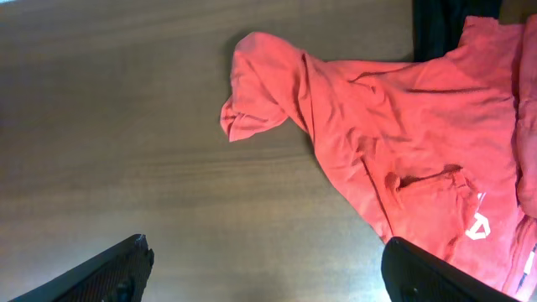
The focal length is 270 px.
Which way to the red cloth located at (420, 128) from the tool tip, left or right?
Right.
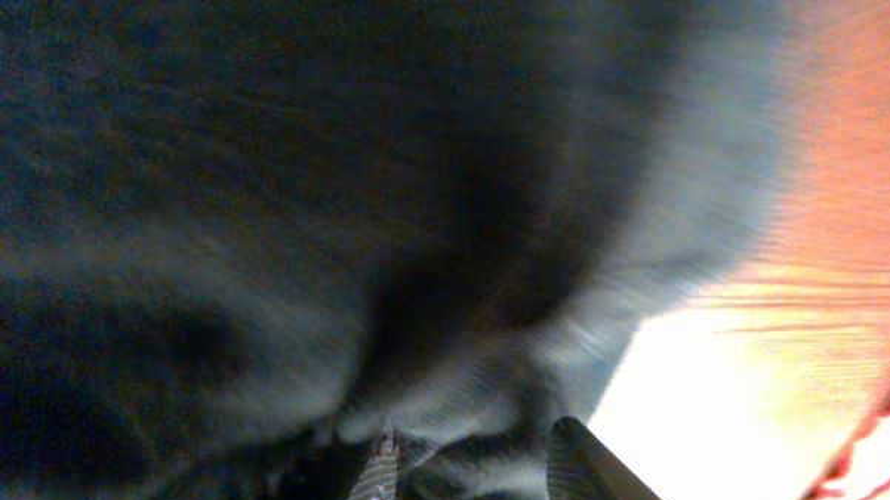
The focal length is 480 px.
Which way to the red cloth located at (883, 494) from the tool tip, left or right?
Right.
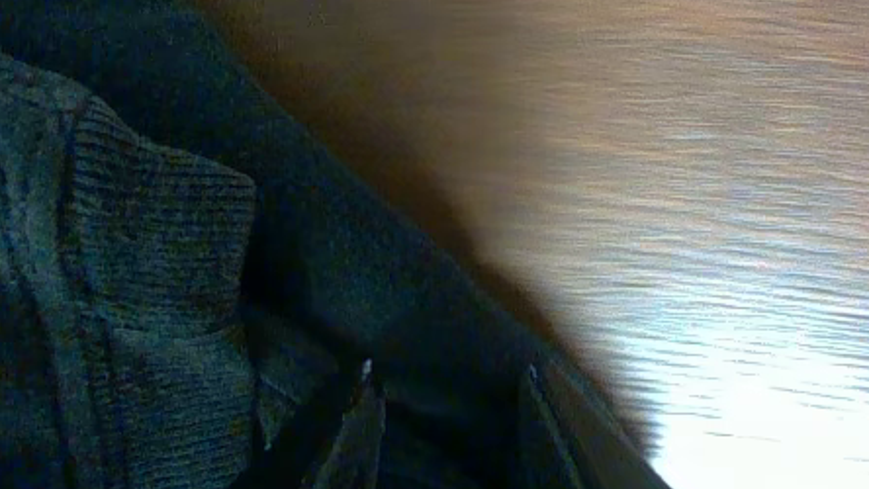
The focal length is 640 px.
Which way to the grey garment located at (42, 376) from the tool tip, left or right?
Left.
